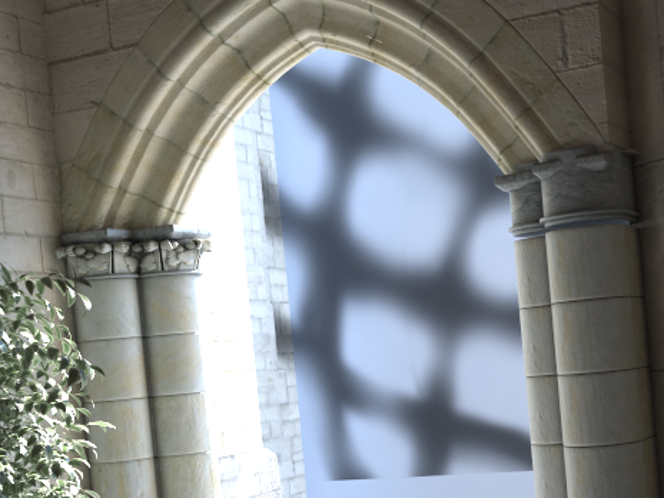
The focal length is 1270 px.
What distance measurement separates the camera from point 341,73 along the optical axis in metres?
6.53

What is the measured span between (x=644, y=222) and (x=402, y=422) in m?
2.41

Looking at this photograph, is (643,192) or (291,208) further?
(291,208)

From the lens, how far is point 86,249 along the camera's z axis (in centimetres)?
485

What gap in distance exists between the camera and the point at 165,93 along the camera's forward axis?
479cm

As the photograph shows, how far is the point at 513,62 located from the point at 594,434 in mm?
1220

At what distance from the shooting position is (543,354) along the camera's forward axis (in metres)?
4.18

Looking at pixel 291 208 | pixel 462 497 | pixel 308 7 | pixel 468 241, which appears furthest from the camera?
pixel 462 497

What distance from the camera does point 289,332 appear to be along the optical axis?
21.7 feet

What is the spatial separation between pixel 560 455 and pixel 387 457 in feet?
22.7

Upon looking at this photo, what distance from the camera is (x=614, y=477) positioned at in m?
3.90

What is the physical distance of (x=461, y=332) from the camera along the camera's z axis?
6.17 meters

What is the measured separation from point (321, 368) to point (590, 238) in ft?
9.06

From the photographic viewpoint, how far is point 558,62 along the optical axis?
4.07m

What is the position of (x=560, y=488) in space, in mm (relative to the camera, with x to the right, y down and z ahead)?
(759, 794, 4129)

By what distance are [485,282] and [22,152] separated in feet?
7.70

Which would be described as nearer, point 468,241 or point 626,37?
point 626,37

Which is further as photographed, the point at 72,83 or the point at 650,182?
the point at 72,83

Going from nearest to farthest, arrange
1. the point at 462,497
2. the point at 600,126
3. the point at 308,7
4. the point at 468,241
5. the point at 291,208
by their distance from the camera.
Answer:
the point at 600,126 < the point at 308,7 < the point at 468,241 < the point at 291,208 < the point at 462,497

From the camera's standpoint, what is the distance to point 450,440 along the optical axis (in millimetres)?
6168

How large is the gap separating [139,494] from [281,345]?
6.43 feet

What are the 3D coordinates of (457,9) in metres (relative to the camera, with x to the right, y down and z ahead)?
(0.41, -0.77, 4.24)

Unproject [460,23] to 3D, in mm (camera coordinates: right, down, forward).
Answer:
(420, -728, 4229)
